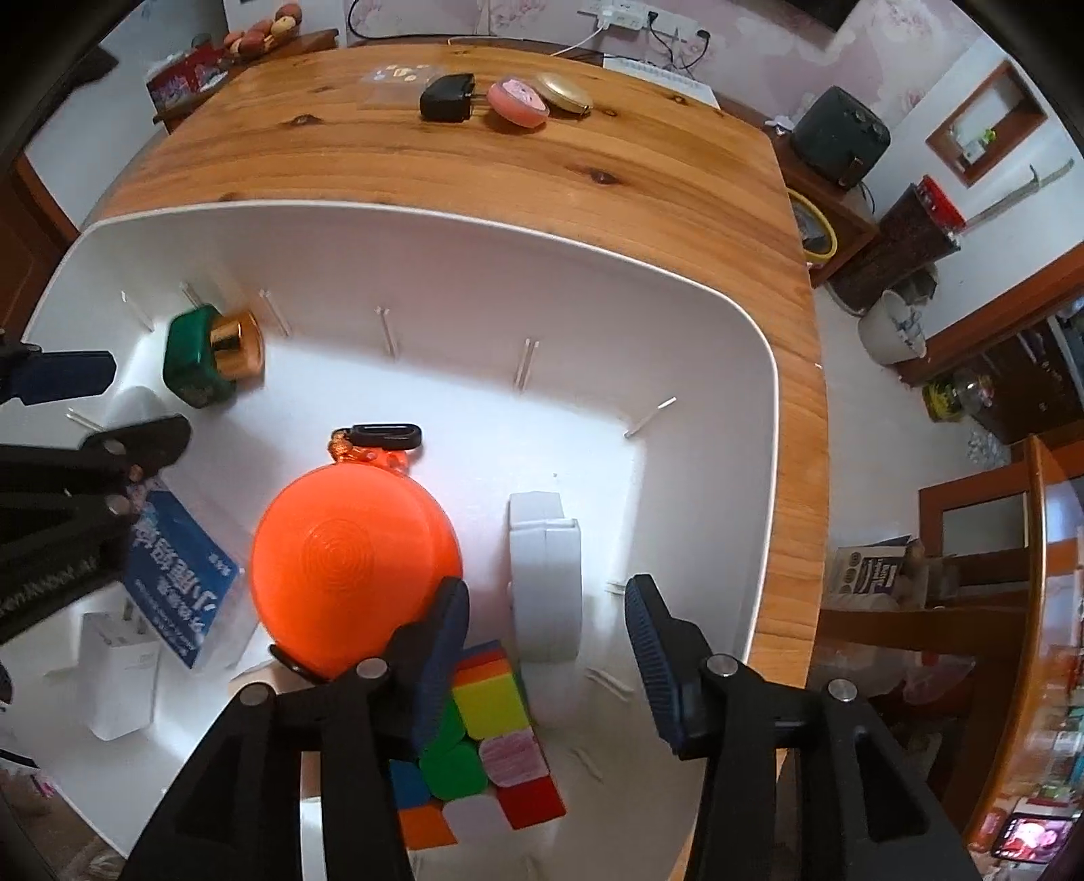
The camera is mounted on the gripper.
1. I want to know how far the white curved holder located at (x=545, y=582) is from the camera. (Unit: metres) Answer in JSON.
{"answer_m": 0.111}
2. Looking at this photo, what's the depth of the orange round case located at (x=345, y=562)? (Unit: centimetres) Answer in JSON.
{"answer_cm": 11.3}
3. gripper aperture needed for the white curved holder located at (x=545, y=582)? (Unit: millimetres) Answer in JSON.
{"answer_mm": 19}
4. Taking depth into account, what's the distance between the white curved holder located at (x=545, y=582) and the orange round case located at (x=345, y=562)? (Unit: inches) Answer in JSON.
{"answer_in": 2.4}
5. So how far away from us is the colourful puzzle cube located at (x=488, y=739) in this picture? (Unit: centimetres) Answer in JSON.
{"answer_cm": 9.9}
